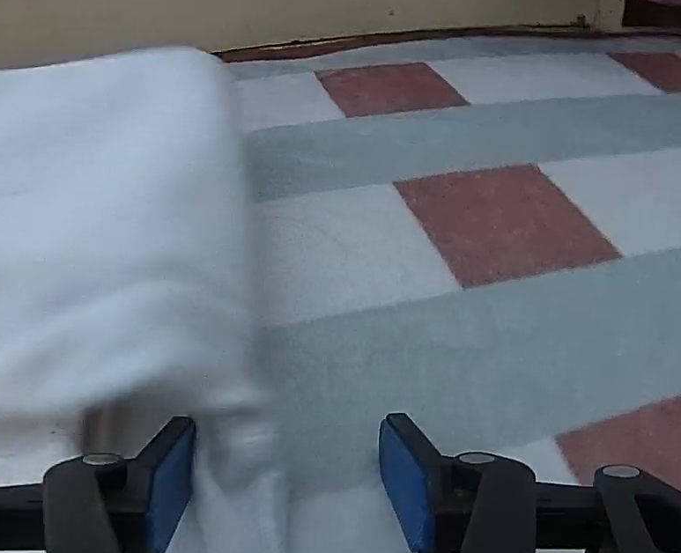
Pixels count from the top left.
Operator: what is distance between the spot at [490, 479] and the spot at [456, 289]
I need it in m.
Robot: approximately 0.135 meters
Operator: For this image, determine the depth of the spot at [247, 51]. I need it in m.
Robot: approximately 0.391 meters
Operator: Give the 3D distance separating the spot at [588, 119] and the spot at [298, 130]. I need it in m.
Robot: approximately 0.156 meters
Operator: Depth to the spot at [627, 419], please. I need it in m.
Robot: approximately 0.179 meters
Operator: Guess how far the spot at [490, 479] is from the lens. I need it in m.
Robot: approximately 0.091 meters
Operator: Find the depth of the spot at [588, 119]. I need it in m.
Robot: approximately 0.329 meters
